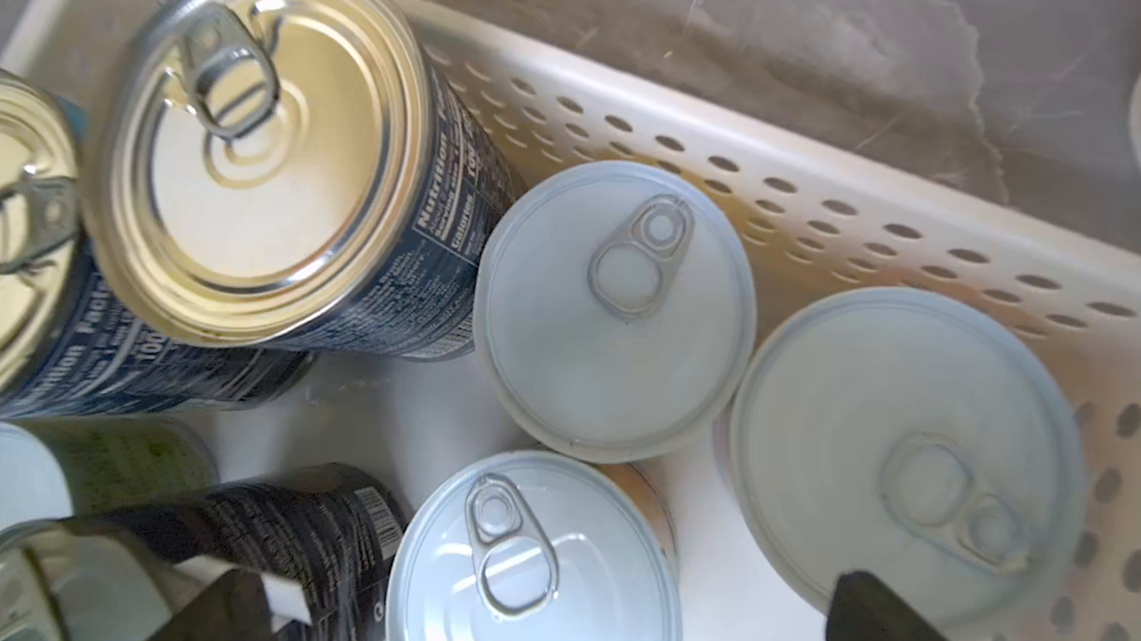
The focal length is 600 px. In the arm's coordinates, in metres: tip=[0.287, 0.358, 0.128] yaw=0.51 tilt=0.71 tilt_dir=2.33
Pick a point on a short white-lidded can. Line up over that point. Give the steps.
Short white-lidded can: at (533, 612)
Going straight down, the gripper lands at: (587, 531)
Gap right in the picture ≈ -0.014 m
Gap up in the picture ≈ -0.019 m
Picture right, in the arm's axes = (cos(yaw), sin(yaw)) = (cos(0.51), sin(0.51)) = (0.873, 0.488)
Picture up, in the arm's axes = (-sin(yaw), cos(yaw)) = (-0.488, 0.873)
Move = gap right * picture right + gap up * picture up = -0.014 * (0.873, 0.488) + (-0.019) * (-0.488, 0.873) = (-0.003, -0.023) m
New position = tip + move = (0.287, 0.358) + (-0.003, -0.023) = (0.284, 0.335) m
Length of the move = sqrt((-0.003)^2 + (-0.023)^2) = 0.023 m
Lined up to begin with (within 0.02 m)? 0.023 >= 0.02, so no
